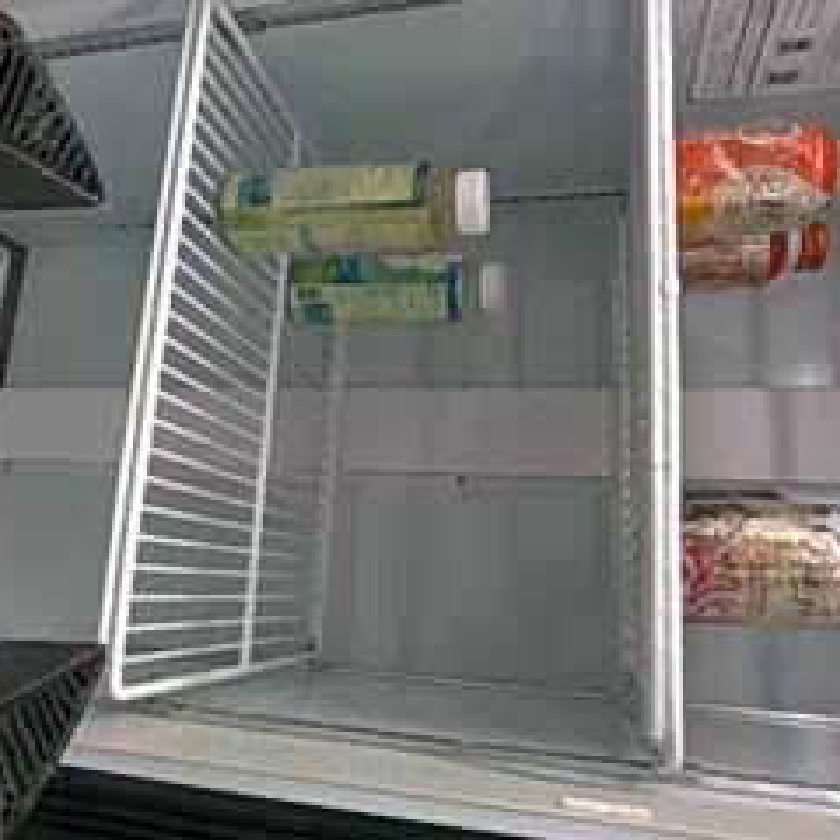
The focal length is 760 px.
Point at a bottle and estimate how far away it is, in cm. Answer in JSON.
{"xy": [320, 211], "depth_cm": 49.5}
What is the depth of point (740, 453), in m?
0.667
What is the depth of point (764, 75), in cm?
55.5
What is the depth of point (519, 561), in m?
0.716
